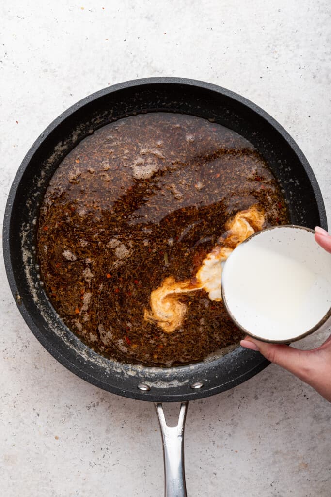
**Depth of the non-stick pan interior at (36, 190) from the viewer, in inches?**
The depth is 20.4 in.

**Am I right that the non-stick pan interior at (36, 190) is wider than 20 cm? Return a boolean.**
True

